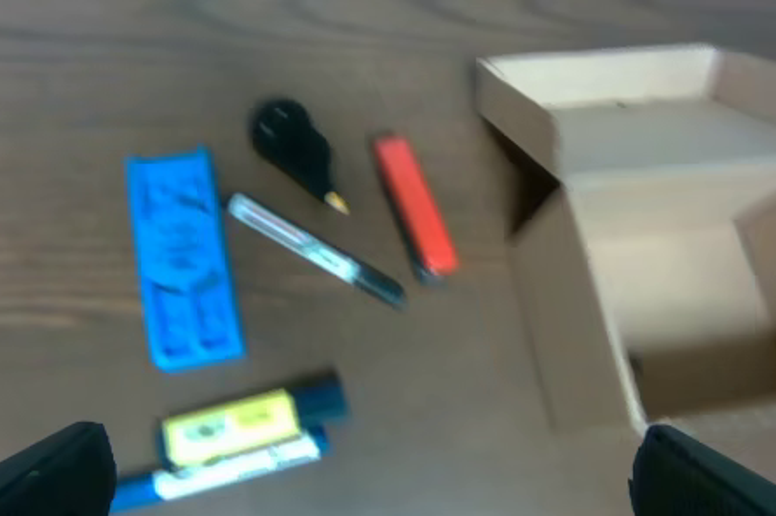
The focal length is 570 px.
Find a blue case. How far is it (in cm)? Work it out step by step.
Pixel: (192, 318)
Endpoints: (140, 266), (225, 252)
Size in pixels = sqrt((225 - 140)^2 + (266 - 252)^2) = 86 px
Real size ≈ 5.2 cm
Depth = focal length * real size / size in pixels = 570 * 5.2 / 86 = 34.5 cm
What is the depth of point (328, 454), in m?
0.352
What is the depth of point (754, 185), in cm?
36.3
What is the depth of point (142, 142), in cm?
40.8
